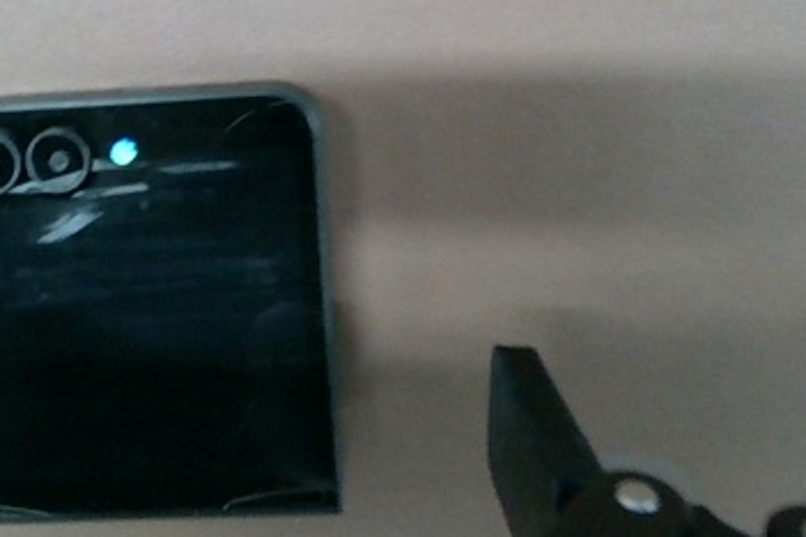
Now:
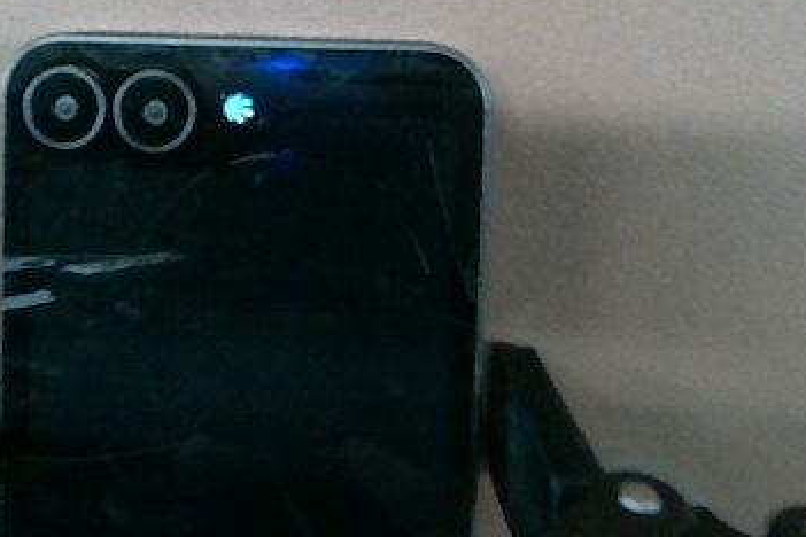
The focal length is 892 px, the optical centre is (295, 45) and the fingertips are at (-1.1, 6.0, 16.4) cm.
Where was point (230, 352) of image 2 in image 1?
[138, 339]
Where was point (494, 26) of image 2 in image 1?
[334, 51]
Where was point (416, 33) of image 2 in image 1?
[268, 68]
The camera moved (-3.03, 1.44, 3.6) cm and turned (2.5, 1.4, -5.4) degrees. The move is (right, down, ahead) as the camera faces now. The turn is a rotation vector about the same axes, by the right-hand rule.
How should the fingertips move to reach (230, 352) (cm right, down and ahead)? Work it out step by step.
In image 1: (138, 339)
Lens distortion: small
Corrected for the turn = (138, 339) rotated by (-2.5, -1.4, 5.4) degrees = (83, 367)
Shift in x = 83 - 230 = -147 px
Pixels from centre = 83 - 295 = -212 px
Depth = (focal length * move right - pixels from centre * move ahead) / shift = (892 * (-3.03) - (-212) * 3.6) / (-147) = (-2702.76 - (-763.2)) / (-147) = -1939.56 / (-147) = 13.2 cm
Right of the camera = (x - centre x) * depth / focal length = (230 - 295) * 13.2 / 892 = -1.0 cm
Down from the camera = (y - centre y) * depth / focal length = (352 - 45) * 13.2 / 892 = 4.5 cm
Offset = (right, down, depth) - fingertips = (-1.0, 4.5, 13.2) - (-1.1, 6.0, 16.4) = (0.1, -1.5, -3.2) cm
Would closing now pinch that exact spot? maybe
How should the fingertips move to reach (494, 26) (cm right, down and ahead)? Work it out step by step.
In image 1: (334, 51)
Lens distortion: small
Corrected for the turn = (334, 51) rotated by (-2.5, -1.4, 5.4) degrees = (310, 93)
Shift in x = 310 - 494 = -184 px
Pixels from centre = 310 - 295 = 15 px
Depth = (focal length * move right - pixels from centre * move ahead) / shift = (892 * (-3.03) - 15 * 3.6) / (-184) = (-2702.76 - 54) / (-184) = -2756.76 / (-184) = 15.0 cm
Right of the camera = (x - centre x) * depth / focal length = (494 - 295) * 15.0 / 892 = 3.3 cm
Down from the camera = (y - centre y) * depth / focal length = (26 - 45) * 15.0 / 892 = -0.3 cm
Offset = (right, down, depth) - fingertips = (3.3, -0.3, 15.0) - (-1.1, 6.0, 16.4) = (4.4, -6.3, -1.4) cm
Would closing now pinch that exact spot? no
